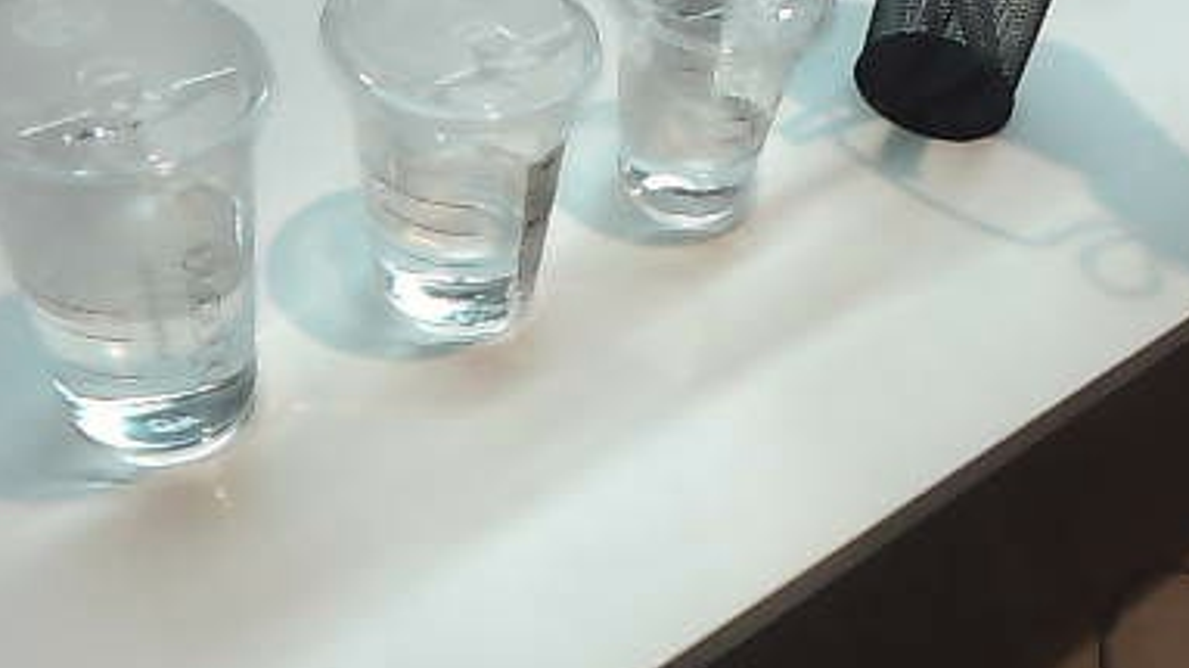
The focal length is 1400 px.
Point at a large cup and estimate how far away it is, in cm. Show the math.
Position in the image: (110, 212)
Edge pixels: (10, 266), (257, 148)
Size in pixels = √((257 - 10)² + (266 - 148)²) = 274 px
Physical size ≈ 8.2 cm
Depth = focal length · physical size / size in pixels = 1400 · 8.2 / 274 = 41.9 cm
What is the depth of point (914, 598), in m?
1.380
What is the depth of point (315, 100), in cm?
64.7
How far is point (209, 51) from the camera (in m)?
0.423
